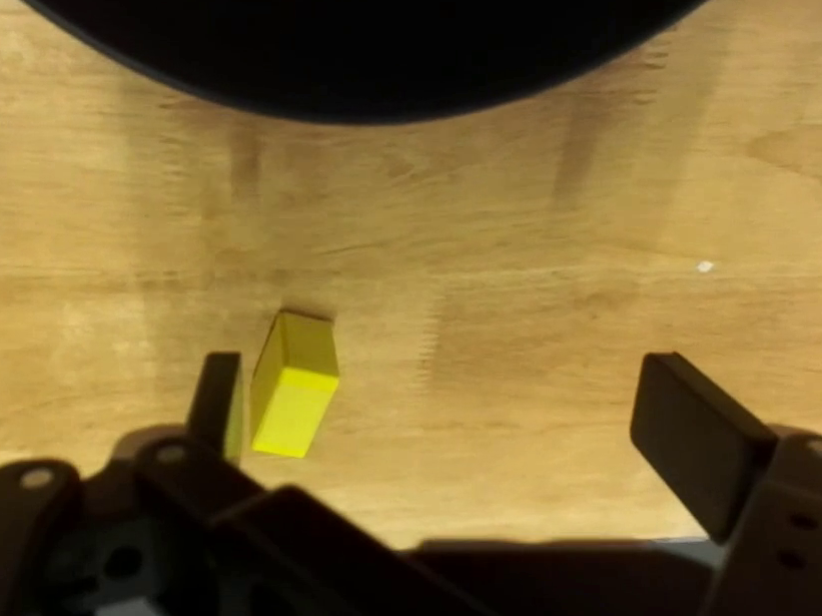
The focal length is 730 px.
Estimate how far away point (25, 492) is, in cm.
10.2
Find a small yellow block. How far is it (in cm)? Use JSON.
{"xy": [295, 373], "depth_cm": 21.4}
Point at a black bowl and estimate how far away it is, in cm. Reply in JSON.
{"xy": [322, 37], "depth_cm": 14.7}
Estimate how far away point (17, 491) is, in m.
0.10
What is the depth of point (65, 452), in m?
0.27
